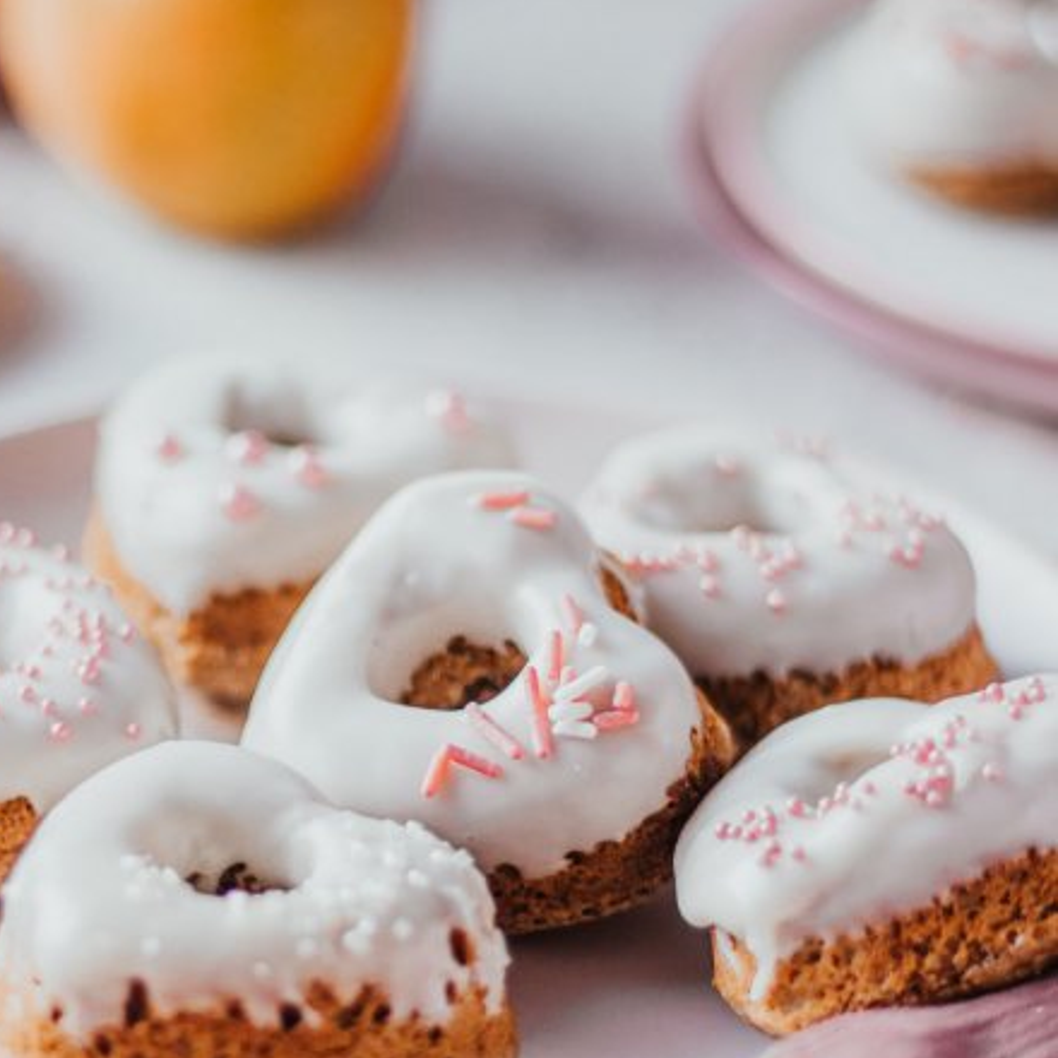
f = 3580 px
the glazed donut located at (241,967) ↔ the pink sprinkle located at (539,715) distance (cm) = 6.4
camera range to the glazed donut located at (241,967) (cm) = 44.6
true length of the pink sprinkle located at (539,715) (cm) = 1.3
depth to the pink sprinkle located at (539,715) (cm) = 48.7
